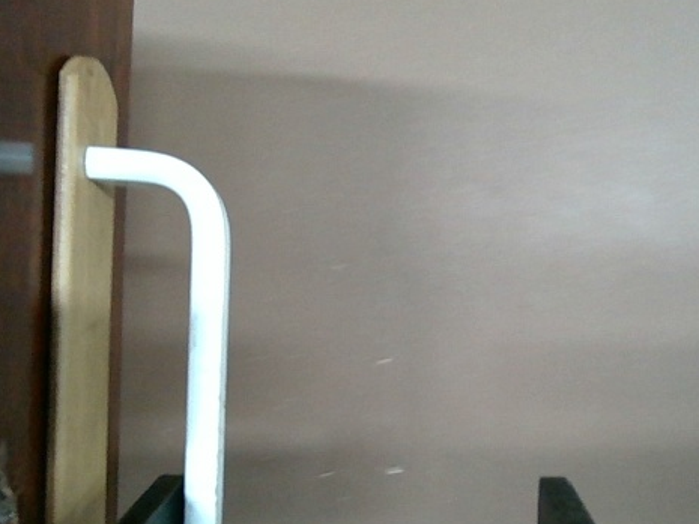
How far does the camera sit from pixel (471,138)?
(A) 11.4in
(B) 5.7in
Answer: A
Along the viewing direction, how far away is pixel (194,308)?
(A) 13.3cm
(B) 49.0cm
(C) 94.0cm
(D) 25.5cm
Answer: A
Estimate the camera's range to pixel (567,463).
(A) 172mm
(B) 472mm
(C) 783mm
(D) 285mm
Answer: D
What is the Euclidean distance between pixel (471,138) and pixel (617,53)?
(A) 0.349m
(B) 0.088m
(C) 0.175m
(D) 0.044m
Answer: B
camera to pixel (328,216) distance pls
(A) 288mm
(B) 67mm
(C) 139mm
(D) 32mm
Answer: A
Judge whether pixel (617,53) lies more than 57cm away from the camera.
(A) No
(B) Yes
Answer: A
